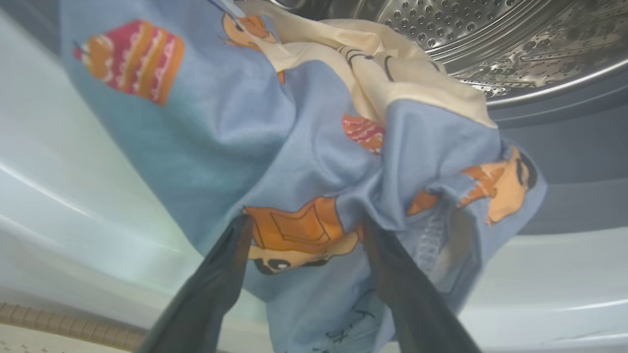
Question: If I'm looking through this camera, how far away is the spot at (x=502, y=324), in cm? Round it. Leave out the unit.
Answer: 13

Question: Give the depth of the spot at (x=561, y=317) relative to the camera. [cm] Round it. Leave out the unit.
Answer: 12

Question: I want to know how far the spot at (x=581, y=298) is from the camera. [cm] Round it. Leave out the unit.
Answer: 12

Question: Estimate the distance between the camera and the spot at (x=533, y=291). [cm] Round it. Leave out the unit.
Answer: 12

